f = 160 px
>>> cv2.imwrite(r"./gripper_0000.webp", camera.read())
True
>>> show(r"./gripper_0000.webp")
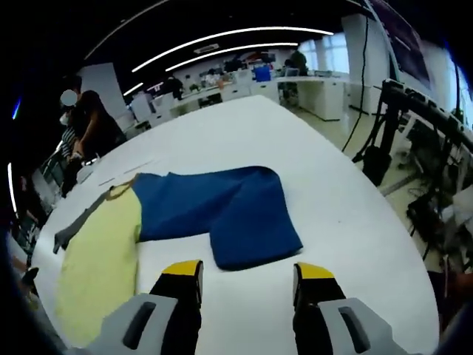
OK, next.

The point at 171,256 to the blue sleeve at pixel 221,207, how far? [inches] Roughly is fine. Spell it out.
Four inches
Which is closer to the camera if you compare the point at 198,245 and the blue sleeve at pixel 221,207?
The point at 198,245
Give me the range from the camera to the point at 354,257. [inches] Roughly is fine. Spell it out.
Five inches
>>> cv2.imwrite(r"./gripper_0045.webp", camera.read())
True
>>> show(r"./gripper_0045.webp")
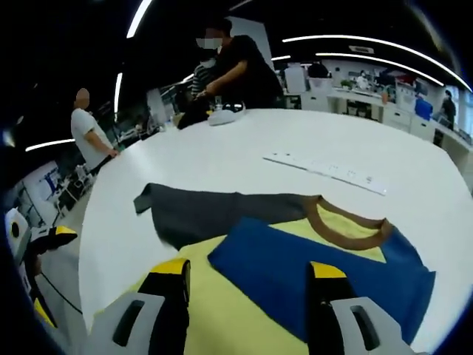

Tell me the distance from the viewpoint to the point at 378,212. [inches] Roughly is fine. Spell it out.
Seven inches
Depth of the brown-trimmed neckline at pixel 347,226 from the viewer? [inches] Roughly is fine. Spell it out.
Seven inches
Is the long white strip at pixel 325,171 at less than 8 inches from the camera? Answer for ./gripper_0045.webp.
No
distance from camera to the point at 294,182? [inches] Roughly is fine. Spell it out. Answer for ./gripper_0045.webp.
Eleven inches
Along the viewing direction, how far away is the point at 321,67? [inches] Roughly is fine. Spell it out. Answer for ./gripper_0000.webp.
One hundred twelve inches
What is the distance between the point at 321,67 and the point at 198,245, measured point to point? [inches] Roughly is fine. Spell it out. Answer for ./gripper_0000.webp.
One hundred eighty-six inches
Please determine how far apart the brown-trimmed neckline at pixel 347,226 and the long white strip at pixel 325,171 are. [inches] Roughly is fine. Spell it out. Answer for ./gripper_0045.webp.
Six inches
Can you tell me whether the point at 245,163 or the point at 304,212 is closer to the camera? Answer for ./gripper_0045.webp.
The point at 304,212
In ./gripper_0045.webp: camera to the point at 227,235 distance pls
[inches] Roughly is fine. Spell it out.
Eight inches
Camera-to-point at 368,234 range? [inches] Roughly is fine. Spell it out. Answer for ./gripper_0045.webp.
Six inches
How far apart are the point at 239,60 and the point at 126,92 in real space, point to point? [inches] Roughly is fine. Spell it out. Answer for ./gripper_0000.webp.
One hundred forty-two inches
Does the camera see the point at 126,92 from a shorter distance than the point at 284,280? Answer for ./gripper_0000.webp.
No
